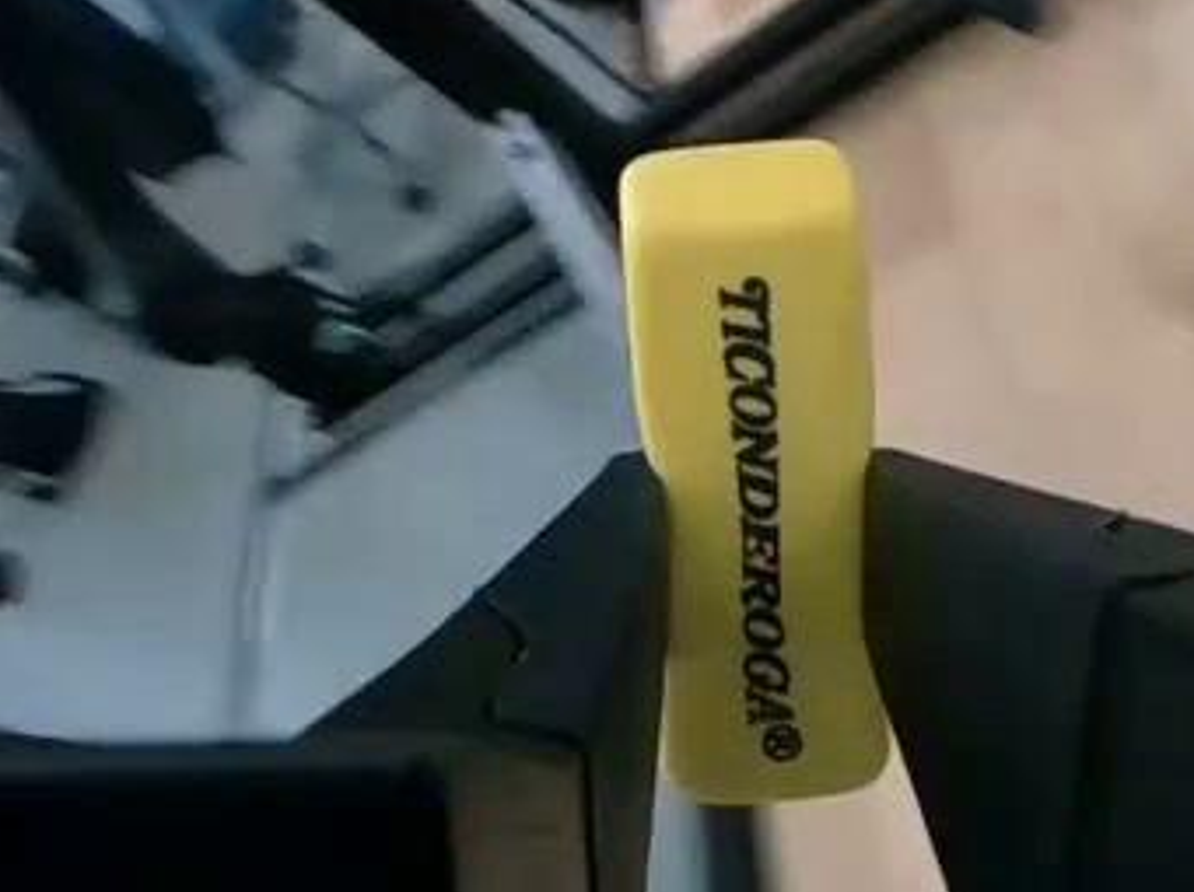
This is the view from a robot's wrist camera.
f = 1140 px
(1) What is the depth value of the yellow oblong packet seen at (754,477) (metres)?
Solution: 0.097 metres
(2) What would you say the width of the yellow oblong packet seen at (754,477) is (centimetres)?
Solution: 1.8 centimetres
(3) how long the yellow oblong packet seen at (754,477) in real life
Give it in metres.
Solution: 0.059 metres
